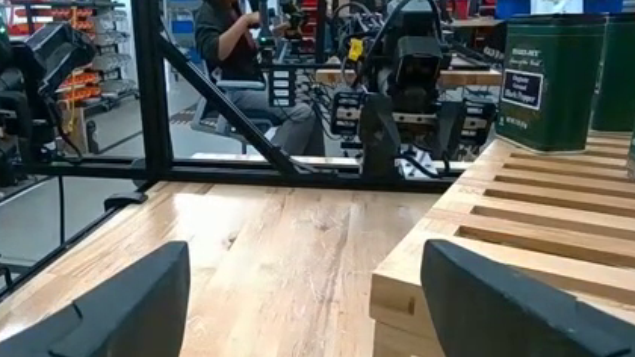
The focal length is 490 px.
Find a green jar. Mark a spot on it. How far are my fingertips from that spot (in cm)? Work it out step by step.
Where the fingertips would meet: pixel (308, 270), depth ≈ 10.9 cm
Green jar: pixel (555, 43), depth ≈ 27.8 cm
Forward = object depth − fingertip depth = 27.8 − 10.9 = 16.9 cm
Right of the fingertips ≈ 15.8 cm
Down from the fingertips ≈ -10.1 cm
Straight-line distance = √(forward² + right² + down²) = √(16.9² + 15.8² + (-10.1)²) = 25.2 cm
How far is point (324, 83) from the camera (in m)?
2.17
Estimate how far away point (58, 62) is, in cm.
88.3
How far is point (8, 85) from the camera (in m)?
0.81
